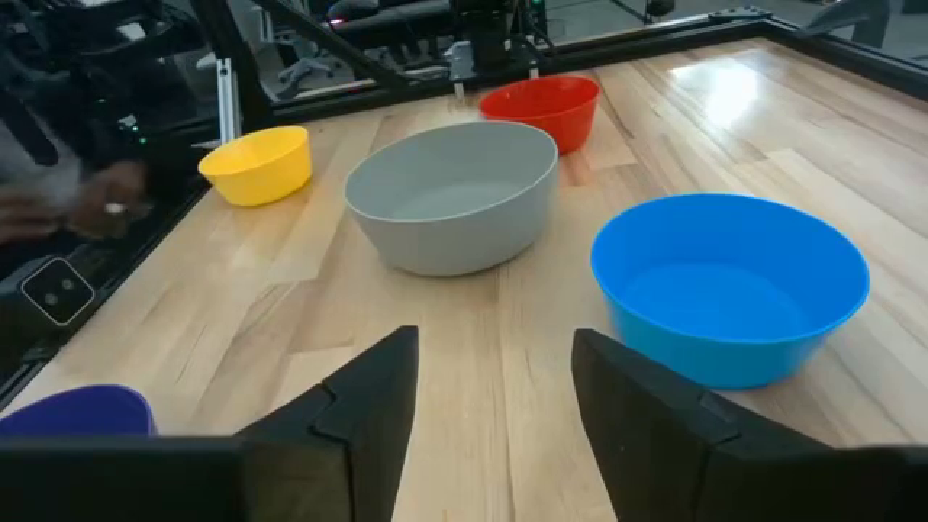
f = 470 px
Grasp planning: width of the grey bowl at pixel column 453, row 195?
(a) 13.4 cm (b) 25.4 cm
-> a
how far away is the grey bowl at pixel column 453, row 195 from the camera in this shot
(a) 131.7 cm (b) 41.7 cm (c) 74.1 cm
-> b
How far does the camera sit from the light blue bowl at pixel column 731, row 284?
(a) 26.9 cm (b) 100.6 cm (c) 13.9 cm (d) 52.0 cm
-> a
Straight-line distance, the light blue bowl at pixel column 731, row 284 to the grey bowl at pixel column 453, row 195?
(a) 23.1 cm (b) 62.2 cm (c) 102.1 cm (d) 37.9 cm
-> a
